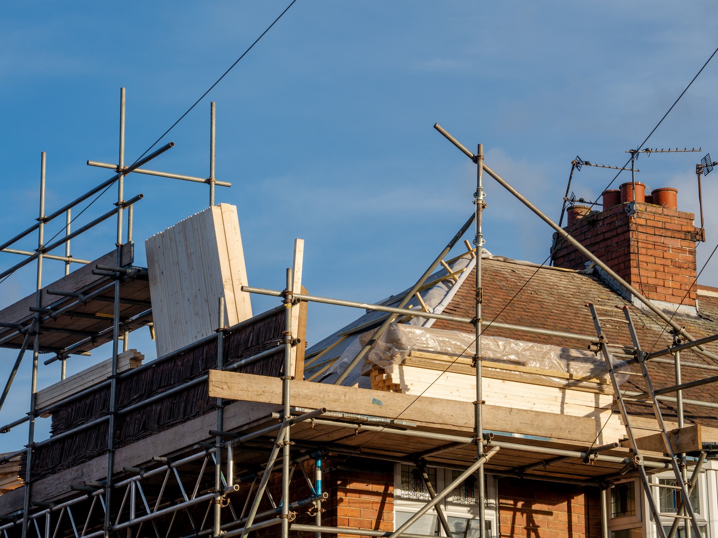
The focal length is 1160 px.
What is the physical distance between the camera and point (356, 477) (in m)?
12.6

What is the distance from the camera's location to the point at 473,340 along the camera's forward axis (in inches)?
502

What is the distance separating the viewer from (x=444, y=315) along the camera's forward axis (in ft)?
42.2

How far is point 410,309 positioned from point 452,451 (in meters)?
1.75

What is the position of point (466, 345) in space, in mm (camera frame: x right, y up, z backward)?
(1168, -834, -12722)

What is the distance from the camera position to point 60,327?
17.2 m

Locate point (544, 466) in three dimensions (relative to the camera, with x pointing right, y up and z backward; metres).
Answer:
(2.05, -2.19, -12.95)

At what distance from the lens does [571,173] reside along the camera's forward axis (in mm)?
24396

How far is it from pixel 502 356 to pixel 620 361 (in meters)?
1.43

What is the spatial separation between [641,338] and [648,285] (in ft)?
8.47

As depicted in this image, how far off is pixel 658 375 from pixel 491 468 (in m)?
3.48

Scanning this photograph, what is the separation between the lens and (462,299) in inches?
619

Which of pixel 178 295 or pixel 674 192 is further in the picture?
pixel 674 192

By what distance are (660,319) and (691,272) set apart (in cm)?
206

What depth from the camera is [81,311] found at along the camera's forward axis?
16.5 meters

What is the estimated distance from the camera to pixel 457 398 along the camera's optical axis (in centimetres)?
1240

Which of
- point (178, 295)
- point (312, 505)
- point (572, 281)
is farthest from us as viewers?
point (572, 281)

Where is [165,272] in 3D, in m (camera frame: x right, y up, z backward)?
(-2.43, -0.05, -14.54)

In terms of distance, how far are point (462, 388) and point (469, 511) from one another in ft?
5.59

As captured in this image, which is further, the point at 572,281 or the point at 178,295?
the point at 572,281

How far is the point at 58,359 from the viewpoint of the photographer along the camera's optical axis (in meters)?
18.5

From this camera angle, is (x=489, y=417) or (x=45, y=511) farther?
(x=45, y=511)

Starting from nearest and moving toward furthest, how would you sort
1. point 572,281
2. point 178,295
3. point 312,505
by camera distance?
1. point 312,505
2. point 178,295
3. point 572,281
